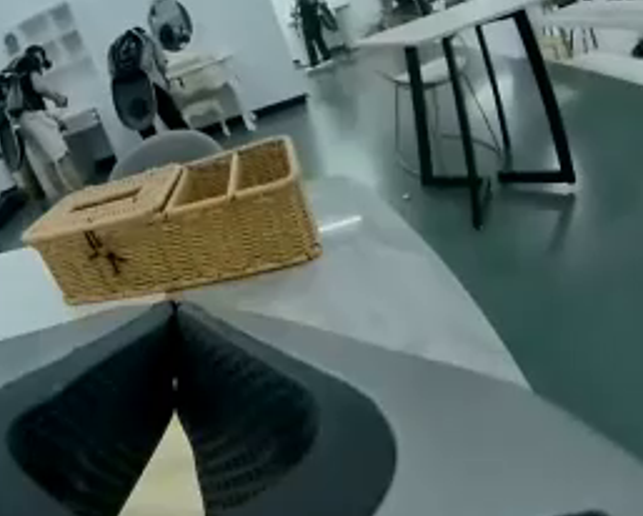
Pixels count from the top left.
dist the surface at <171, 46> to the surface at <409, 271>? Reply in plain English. My estimate is 3.68 meters.
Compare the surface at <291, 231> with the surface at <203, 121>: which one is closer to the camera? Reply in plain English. The surface at <291, 231>, by the look of it.
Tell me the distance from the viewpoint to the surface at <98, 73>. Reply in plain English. It's 2.97 meters away.
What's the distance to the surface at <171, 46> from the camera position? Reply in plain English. The camera is 3.05 meters from the surface at <171, 46>.
